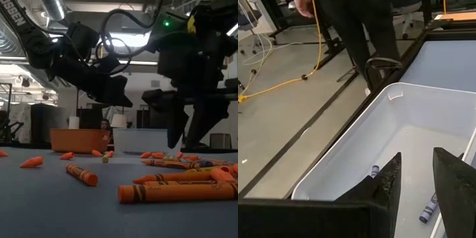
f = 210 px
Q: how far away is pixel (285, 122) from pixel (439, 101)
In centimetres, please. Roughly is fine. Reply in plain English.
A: 191 centimetres
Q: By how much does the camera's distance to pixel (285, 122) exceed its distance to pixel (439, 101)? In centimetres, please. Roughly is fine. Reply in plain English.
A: It's 177 centimetres deeper.
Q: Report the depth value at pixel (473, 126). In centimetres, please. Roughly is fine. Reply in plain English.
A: I'd say 23 centimetres.
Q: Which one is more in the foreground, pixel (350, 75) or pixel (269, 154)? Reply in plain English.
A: I'd say pixel (269, 154).
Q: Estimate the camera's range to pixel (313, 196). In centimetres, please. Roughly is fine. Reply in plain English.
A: It's 21 centimetres away.
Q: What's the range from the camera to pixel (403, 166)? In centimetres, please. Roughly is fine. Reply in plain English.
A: 25 centimetres from the camera.
